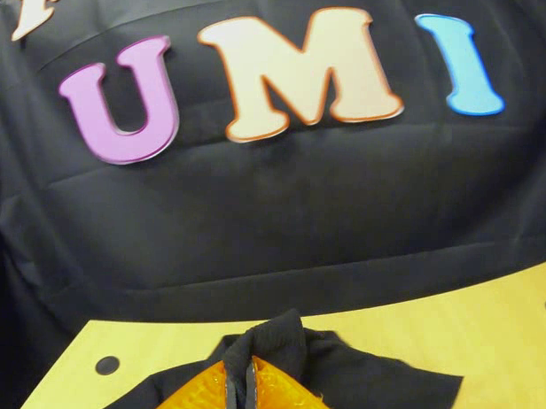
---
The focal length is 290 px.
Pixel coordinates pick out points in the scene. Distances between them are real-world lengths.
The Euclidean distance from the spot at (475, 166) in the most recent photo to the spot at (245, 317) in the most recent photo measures 28.2 in.
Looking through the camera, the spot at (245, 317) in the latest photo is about 27.4 in away.
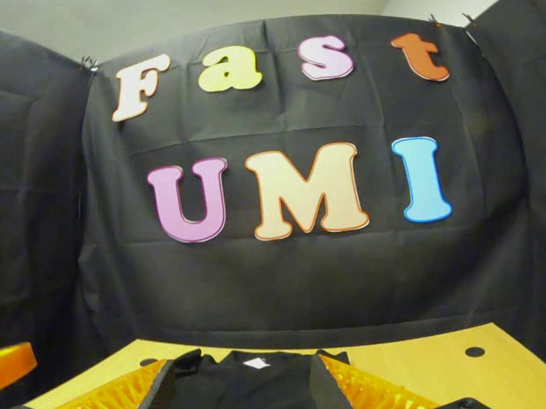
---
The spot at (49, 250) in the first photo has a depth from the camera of 25.2 in.
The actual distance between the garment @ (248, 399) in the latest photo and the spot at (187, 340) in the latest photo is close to 23.2 in.
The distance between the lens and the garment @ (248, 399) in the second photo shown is 15.7 in.
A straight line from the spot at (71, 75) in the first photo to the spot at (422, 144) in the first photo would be 31.8 in long.
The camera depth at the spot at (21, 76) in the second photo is 26.7 in.
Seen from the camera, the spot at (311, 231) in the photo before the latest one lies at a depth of 24.8 in.
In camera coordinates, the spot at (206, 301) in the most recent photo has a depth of 35.8 in.
